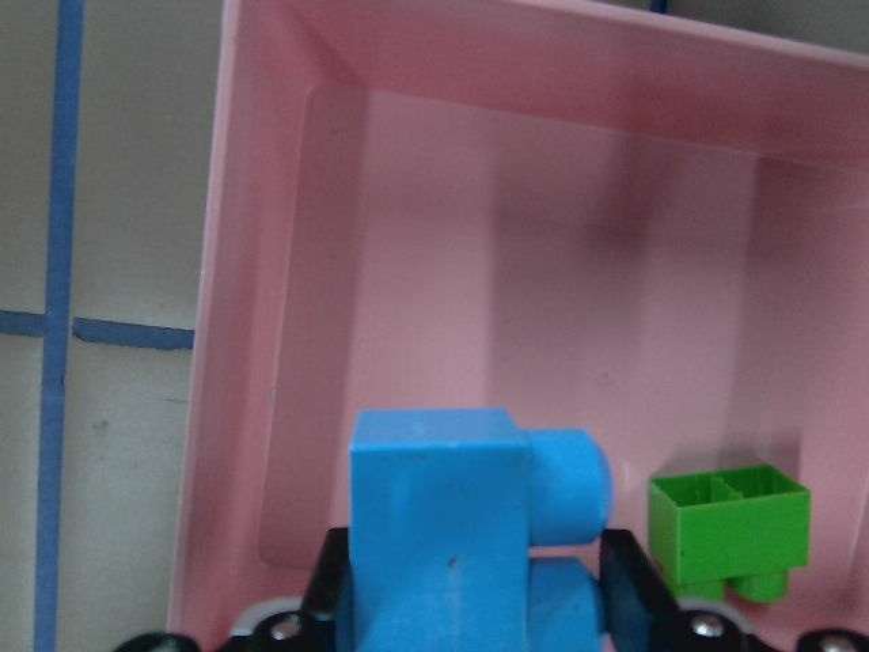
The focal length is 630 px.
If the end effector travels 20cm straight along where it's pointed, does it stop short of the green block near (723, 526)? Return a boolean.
False

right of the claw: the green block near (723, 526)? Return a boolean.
True

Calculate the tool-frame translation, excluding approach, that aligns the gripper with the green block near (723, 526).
11.6cm right; 4.6cm down

